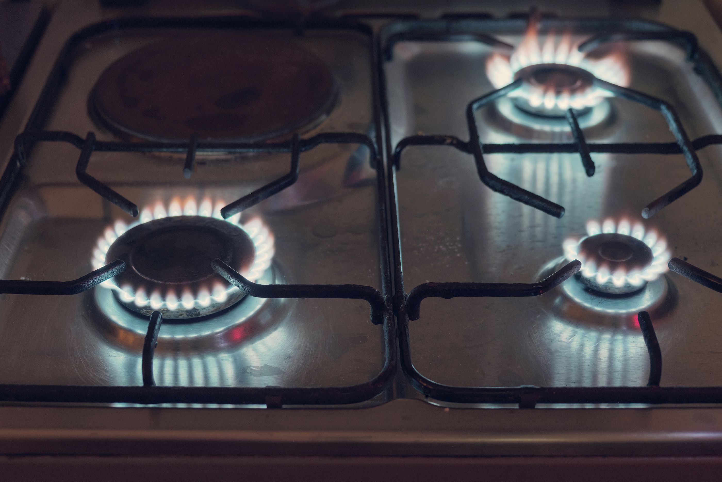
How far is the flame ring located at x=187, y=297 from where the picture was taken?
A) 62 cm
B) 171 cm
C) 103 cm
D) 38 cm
A)
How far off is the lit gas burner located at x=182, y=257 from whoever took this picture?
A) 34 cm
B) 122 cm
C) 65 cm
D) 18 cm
C)
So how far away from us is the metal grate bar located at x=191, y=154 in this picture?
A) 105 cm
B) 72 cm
B)
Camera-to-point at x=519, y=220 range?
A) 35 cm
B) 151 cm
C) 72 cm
C)
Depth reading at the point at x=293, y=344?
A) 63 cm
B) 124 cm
A)
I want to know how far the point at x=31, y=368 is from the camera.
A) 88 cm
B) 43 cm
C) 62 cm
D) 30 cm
C)
